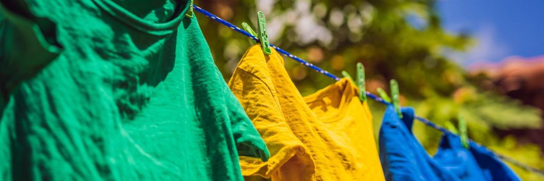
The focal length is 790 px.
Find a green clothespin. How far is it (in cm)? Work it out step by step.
Position in the image: (263, 33)
Edge pixels: (259, 11), (267, 55)
Span in pixels = sqrt((267 - 259)^2 + (55 - 11)^2) = 45 px
Real span ≈ 7.2 cm
Distance from the camera = focal length * real span / span in pixels = 790 * 7.2 / 45 = 126.4 cm
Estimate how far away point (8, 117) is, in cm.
90.5
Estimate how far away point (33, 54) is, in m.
0.911
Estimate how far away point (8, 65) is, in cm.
92.1
